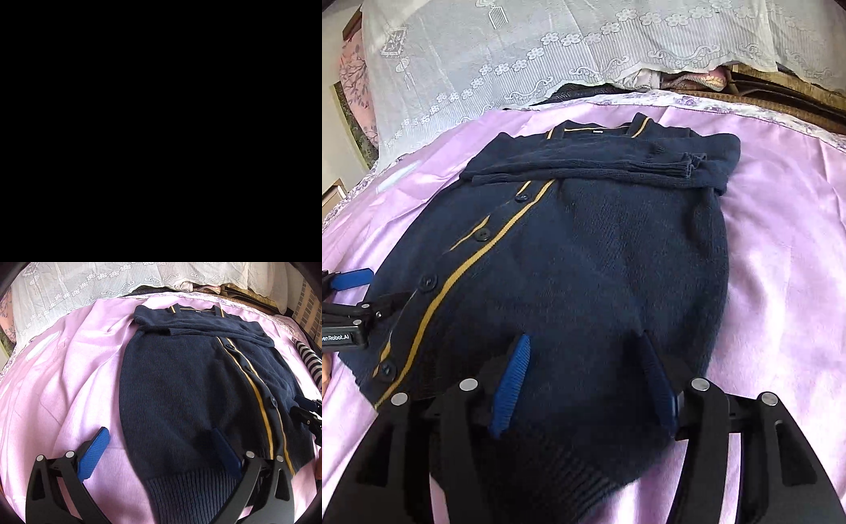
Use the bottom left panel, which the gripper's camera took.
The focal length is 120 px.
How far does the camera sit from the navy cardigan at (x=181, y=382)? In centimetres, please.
13.1 centimetres
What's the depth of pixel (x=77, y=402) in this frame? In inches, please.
3.7 inches
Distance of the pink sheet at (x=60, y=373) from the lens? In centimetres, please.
13.2 centimetres
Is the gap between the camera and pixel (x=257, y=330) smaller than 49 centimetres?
yes
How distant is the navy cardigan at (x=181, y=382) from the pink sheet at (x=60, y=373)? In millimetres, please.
166 millimetres
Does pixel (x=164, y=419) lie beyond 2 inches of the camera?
yes
